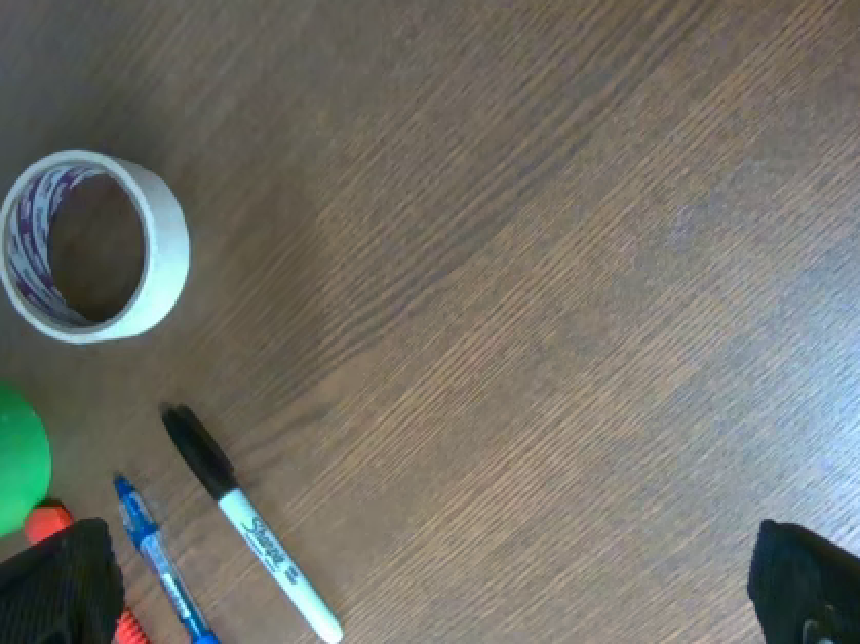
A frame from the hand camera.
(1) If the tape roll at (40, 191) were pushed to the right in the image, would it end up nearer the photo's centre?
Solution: yes
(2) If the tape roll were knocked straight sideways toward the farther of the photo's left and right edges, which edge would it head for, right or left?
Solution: right
